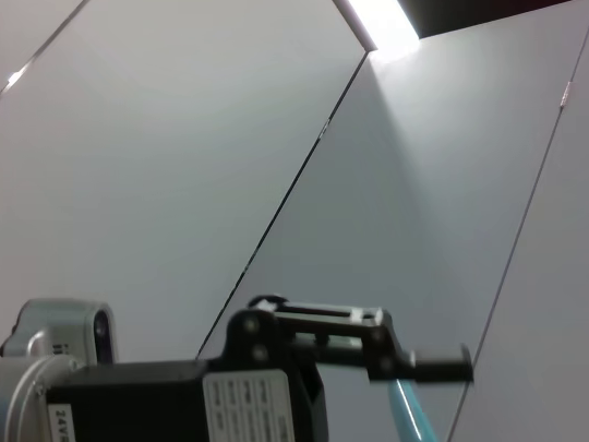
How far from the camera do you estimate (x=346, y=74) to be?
3.833ft

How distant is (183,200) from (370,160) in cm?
28.2

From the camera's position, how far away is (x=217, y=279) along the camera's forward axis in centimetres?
93.3

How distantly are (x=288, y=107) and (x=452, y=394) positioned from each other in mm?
569

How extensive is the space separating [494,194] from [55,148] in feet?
1.705

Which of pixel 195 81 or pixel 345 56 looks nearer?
pixel 195 81

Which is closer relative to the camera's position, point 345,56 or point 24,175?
point 24,175

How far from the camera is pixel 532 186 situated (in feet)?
2.496

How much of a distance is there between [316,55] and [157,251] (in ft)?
1.503

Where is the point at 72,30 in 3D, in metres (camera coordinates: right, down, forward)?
(-0.268, -0.230, 0.802)

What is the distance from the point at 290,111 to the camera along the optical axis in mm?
1059

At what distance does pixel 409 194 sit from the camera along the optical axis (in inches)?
34.39

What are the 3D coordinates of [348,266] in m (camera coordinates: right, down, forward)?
(0.069, 0.059, 0.847)

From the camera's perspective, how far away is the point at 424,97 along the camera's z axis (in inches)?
39.84

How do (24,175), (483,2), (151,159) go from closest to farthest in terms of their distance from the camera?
(24,175) → (151,159) → (483,2)

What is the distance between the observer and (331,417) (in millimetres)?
698

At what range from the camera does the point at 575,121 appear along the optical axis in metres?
0.794

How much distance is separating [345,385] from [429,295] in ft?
0.447

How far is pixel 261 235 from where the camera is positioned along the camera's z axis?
3.281ft

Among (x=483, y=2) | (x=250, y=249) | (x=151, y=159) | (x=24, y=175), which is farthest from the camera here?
(x=483, y=2)

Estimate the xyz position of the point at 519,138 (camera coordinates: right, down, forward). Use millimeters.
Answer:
(280, -103, 828)

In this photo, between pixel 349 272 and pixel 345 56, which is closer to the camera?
pixel 349 272

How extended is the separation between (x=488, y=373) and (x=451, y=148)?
35.6cm
